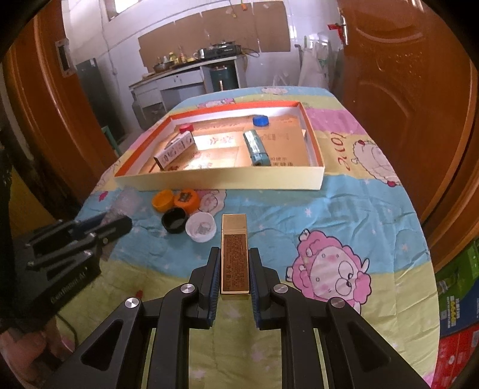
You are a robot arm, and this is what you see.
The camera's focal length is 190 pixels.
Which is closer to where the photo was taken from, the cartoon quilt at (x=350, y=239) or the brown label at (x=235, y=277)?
brown label
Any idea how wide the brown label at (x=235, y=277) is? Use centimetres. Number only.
1.5
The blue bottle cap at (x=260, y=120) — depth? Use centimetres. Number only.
31.3
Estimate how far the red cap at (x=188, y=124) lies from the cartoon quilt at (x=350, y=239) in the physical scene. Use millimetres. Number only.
362
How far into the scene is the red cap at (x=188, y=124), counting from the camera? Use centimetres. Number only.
36.2
